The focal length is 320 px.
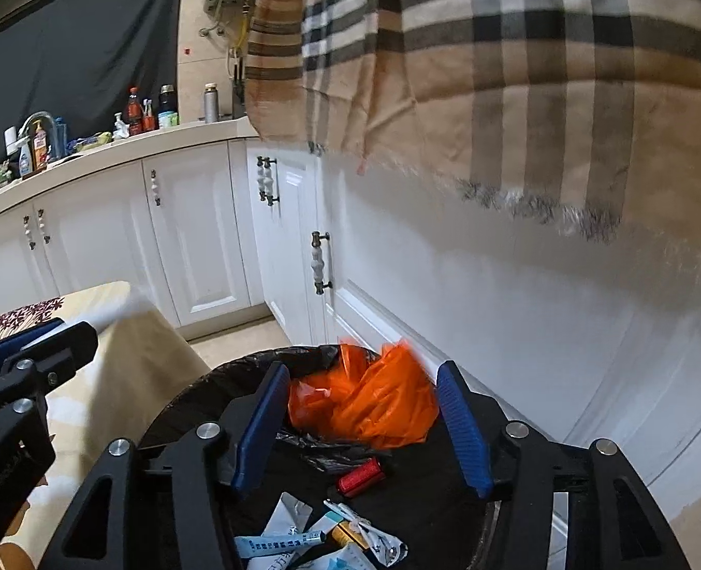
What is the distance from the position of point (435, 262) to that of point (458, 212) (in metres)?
0.065

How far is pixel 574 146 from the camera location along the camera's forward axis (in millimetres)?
126

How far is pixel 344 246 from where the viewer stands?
0.499 metres

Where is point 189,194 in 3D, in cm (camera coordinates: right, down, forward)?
(-52.8, -29.5, 92.2)

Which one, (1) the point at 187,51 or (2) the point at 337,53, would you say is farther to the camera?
(1) the point at 187,51

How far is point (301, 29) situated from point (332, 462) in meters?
0.568

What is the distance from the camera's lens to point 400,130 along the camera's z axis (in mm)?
227

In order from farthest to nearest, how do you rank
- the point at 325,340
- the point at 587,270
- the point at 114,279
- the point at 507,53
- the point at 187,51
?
the point at 187,51 → the point at 114,279 → the point at 325,340 → the point at 587,270 → the point at 507,53

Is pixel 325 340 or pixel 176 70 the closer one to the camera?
pixel 325 340

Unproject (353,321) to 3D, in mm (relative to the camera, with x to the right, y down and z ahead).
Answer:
(5, 61, 537)

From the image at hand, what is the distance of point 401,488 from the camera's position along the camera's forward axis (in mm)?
230

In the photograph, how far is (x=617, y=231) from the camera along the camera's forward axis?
12.3 cm

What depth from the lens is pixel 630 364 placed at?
155 millimetres

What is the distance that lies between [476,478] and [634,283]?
0.179 metres

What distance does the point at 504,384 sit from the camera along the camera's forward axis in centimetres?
27.5

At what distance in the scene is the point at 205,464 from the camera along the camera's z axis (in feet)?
0.202

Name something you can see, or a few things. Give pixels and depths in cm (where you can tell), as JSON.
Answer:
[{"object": "orange bag", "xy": [367, 400]}, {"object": "red spool", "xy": [360, 475], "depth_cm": 26.5}]

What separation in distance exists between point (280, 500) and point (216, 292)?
100.4cm
